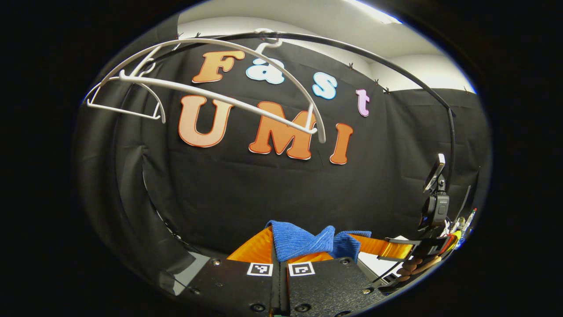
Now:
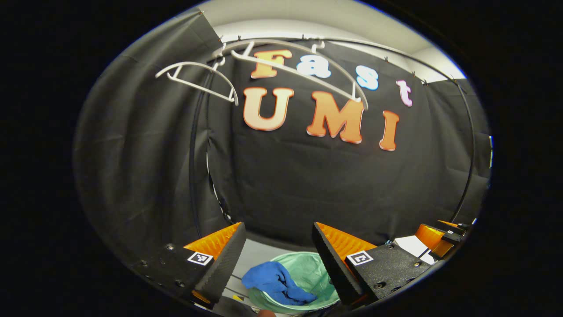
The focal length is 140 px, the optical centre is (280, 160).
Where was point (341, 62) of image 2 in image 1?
[300, 67]
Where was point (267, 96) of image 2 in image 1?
[206, 106]
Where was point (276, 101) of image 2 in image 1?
[216, 112]
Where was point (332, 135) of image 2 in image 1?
[278, 152]
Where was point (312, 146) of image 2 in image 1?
[255, 165]
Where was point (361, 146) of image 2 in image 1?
[310, 162]
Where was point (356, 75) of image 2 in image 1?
[313, 83]
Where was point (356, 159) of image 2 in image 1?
[304, 177]
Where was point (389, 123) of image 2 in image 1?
[341, 136]
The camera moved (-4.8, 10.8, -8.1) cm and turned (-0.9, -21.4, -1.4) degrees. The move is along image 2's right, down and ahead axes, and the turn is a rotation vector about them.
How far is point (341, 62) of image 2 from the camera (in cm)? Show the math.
Match in image 1: (300, 67)
Lens distortion: too large to triangulate
Estimated depth ≈ 69.4 cm
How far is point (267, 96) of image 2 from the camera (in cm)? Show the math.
Match in image 1: (206, 106)
Lens distortion: too large to triangulate
Estimated depth ≈ 79.5 cm
